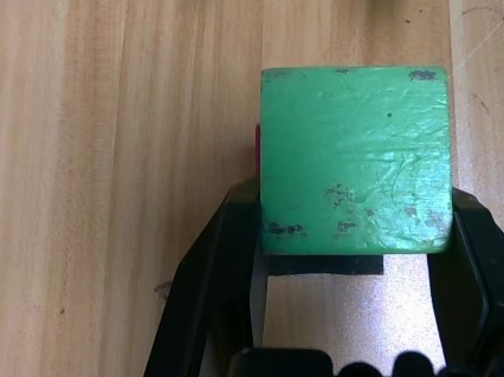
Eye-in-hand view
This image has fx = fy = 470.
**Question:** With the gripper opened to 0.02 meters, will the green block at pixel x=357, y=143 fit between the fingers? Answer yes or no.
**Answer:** No

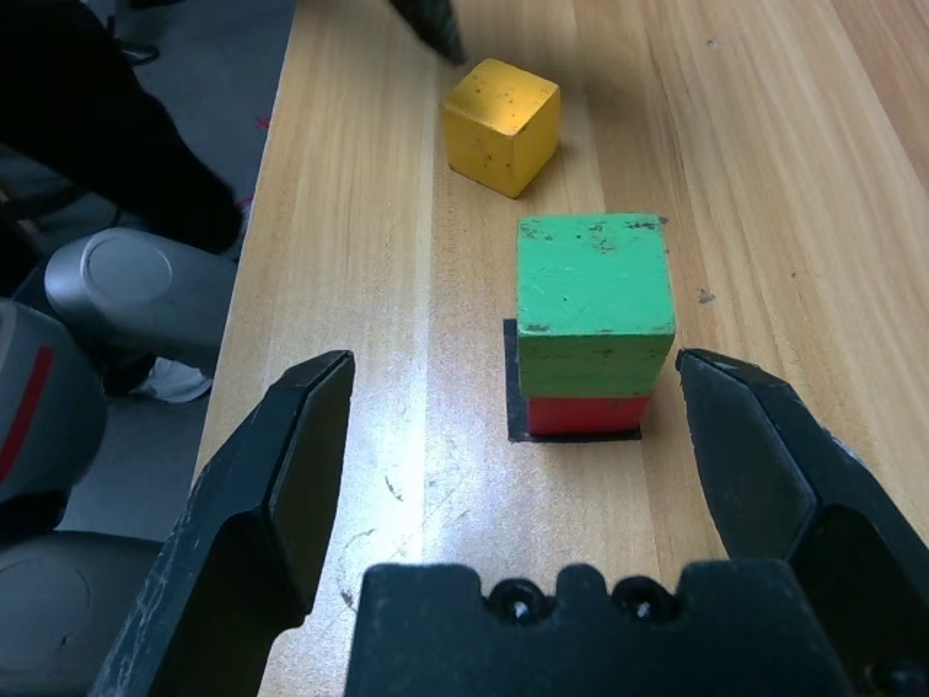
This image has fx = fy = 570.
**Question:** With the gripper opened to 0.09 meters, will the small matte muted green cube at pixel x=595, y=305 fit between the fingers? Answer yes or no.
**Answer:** Yes

